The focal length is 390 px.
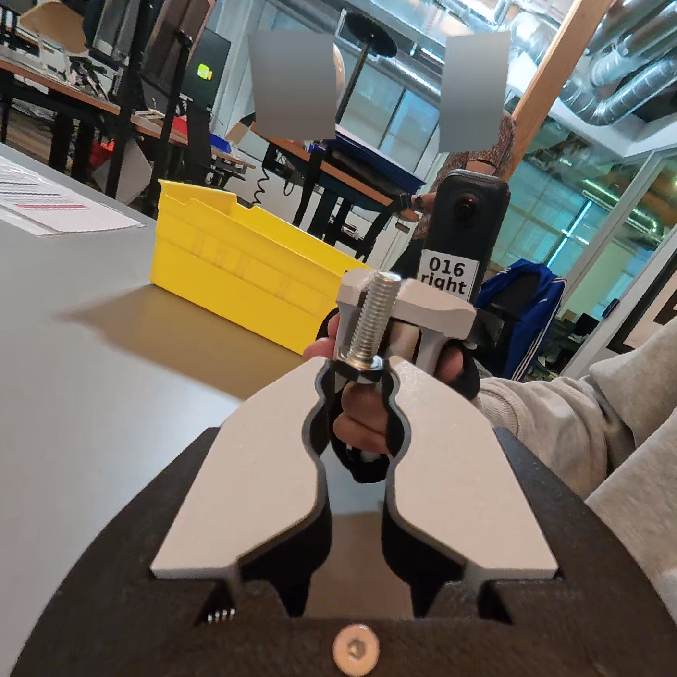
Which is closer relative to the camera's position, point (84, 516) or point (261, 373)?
point (84, 516)

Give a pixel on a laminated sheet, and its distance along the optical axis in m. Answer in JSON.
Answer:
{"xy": [2, 185], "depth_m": 0.515}

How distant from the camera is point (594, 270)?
4.388 meters

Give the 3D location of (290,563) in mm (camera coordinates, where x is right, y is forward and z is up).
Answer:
(-8, 66, -41)

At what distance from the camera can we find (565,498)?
2.72 inches

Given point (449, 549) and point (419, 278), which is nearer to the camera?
point (449, 549)

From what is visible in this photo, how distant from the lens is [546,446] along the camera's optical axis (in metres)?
0.303

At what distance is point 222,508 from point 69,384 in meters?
0.227

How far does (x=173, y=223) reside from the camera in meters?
0.409

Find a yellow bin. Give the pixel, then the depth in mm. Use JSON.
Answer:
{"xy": [241, 260], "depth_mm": 413}

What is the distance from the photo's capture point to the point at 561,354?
4624mm

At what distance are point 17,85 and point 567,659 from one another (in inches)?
106.89

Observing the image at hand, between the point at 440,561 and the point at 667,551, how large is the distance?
0.736 feet

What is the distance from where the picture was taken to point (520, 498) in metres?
0.069

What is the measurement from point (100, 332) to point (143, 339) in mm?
30

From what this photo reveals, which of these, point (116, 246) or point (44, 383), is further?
point (116, 246)

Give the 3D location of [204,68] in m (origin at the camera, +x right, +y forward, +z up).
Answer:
(-1.607, 5.373, 3.245)

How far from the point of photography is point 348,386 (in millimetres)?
217

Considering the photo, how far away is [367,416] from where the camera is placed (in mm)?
215

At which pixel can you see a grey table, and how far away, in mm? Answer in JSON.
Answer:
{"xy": [27, 375], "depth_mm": 240}
